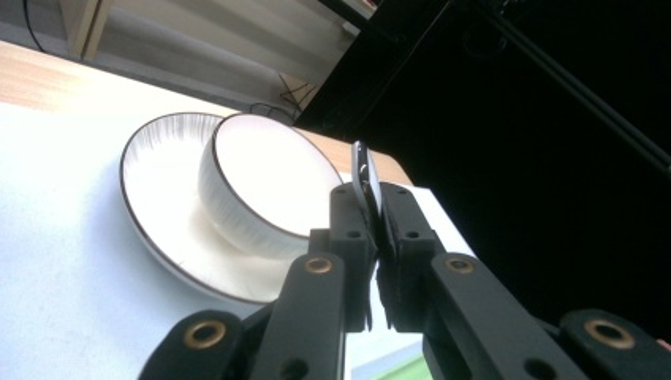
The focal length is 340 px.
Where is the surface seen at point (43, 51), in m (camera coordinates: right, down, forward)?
(-0.945, -0.448, 1.101)

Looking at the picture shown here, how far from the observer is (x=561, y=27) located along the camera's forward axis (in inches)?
45.36

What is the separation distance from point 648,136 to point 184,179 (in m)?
1.296

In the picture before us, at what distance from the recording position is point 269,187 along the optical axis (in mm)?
286

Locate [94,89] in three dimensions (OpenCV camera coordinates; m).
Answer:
(-0.220, -0.091, 0.309)

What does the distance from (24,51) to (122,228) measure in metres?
0.200

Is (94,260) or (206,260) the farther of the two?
(206,260)

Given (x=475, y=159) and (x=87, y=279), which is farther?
(x=475, y=159)

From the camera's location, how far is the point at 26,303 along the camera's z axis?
164mm

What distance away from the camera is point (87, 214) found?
21.0 cm

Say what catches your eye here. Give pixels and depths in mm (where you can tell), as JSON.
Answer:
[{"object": "white bowl", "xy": [266, 178], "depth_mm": 285}, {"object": "dark-rimmed saucer", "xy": [159, 170], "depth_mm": 254}, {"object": "white spoon", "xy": [364, 170]}]

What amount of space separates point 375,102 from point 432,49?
304 millimetres

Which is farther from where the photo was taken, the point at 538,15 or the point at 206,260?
the point at 538,15

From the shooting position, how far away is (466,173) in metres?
1.360

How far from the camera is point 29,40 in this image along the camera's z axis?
1.162m

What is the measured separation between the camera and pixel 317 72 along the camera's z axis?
6.090 ft

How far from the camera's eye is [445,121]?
55.87 inches

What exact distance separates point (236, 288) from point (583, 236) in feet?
4.025
